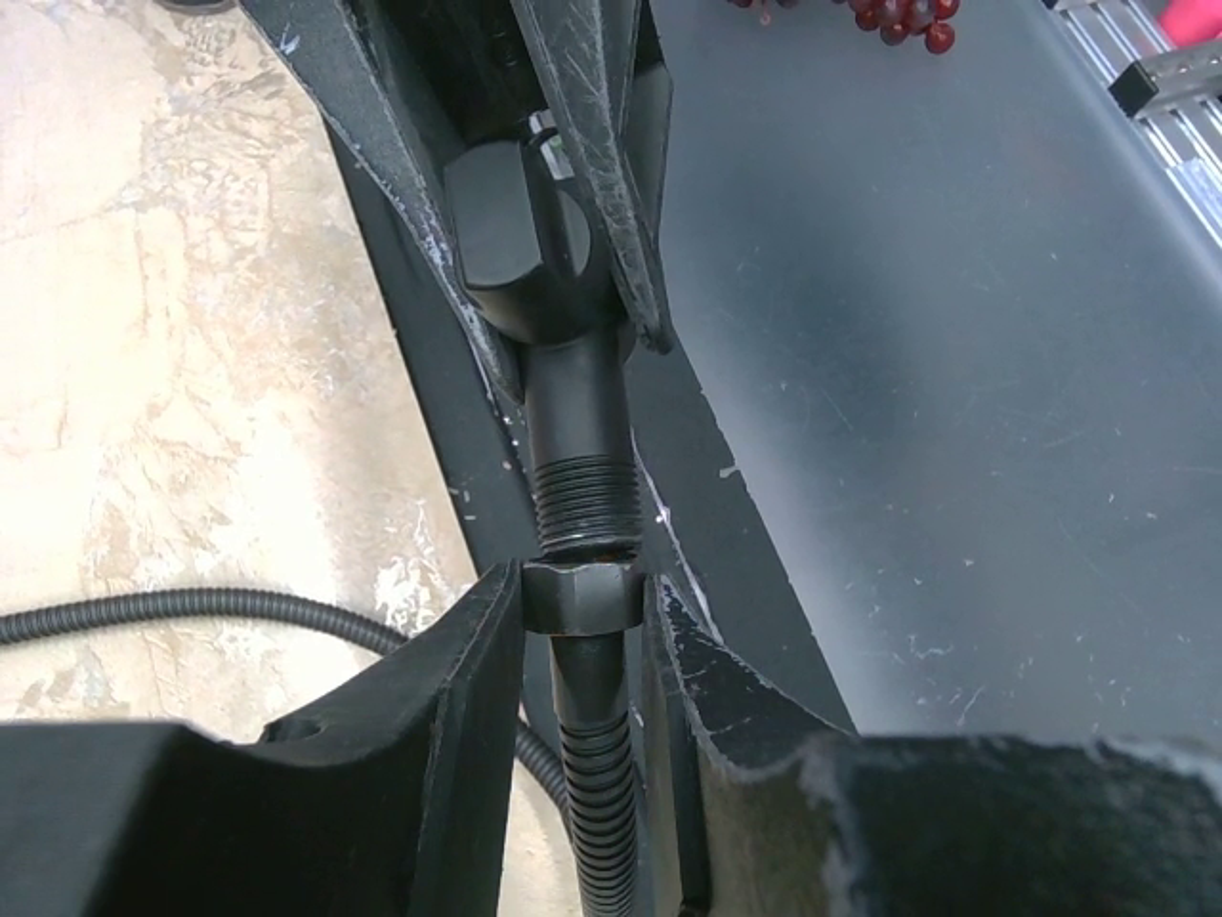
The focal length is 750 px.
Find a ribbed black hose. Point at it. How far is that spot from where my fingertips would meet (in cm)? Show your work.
Where the fingertips would meet: at (582, 587), depth ≈ 14.8 cm
Ribbed black hose: at (596, 822), depth ≈ 15.0 cm
Ahead = object depth - fingertip depth = 15.0 - 14.8 = 0.2 cm
Right of the fingertips ≈ 0.3 cm
Down from the fingertips ≈ 4.8 cm
Distance = √(ahead² + right² + down²) = √(0.2² + 0.3² + 4.8²) = 4.8 cm
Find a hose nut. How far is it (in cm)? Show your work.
Location: (579, 597)
Edge pixels: (583, 564), (583, 637)
Size in the image = 637 - 564 = 73 px
Real size ≈ 1.3 cm
Depth = focal length × real size / size in the image = 750 × 1.3 / 73 = 13.4 cm
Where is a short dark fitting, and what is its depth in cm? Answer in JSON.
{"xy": [573, 440], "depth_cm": 13.6}
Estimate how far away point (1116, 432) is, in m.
0.45
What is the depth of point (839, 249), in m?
0.47
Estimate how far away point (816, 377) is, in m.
0.43
